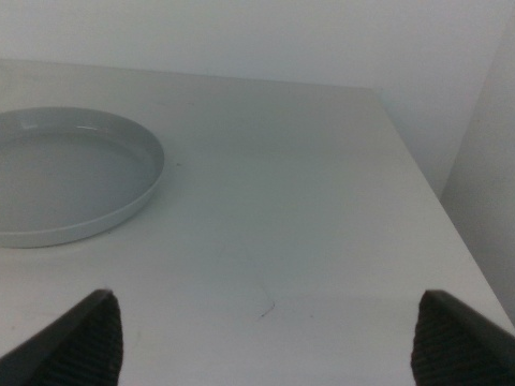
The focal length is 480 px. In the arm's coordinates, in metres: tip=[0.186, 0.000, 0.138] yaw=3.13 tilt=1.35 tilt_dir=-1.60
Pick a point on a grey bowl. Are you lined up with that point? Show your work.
Grey bowl: at (37, 177)
Spot straight below the gripper: below the picture
Offset right in the picture: about -0.168 m
Offset up in the picture: about 0.255 m
Picture right, in the arm's axes = (cos(yaw), sin(yaw)) = (cos(3.13), sin(3.13)) = (-1.000, 0.012)
Picture up, in the arm's axes = (-sin(yaw), cos(yaw)) = (-0.012, -1.000)
Move = offset right * picture right + offset up * picture up = -0.168 * (-1.000, 0.012) + 0.255 * (-0.012, -1.000) = (0.165, -0.257) m
Goal = tip + move = (0.186, 0.000) + (0.165, -0.257) = (0.351, -0.257) m
Length of the move = sqrt(0.165^2 + (-0.257)^2) = 0.305 m
Lined up (within 0.02 m)? 0.305 >= 0.02, so no
